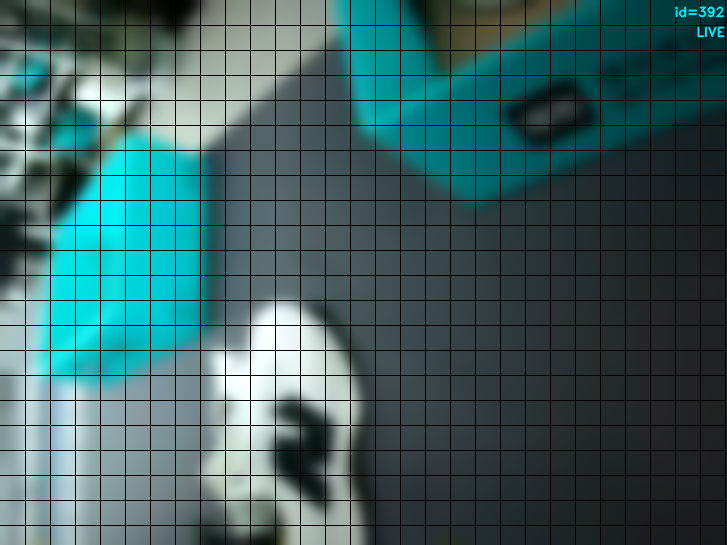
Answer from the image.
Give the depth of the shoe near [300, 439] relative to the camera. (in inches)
16.4 inches
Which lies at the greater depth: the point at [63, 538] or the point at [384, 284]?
The point at [63, 538]
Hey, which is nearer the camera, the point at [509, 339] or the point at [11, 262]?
The point at [509, 339]
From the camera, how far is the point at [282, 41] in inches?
91.5 inches
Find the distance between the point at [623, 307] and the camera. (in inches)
13.1 inches
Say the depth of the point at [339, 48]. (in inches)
24.9 inches
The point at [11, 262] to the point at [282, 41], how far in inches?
96.4 inches
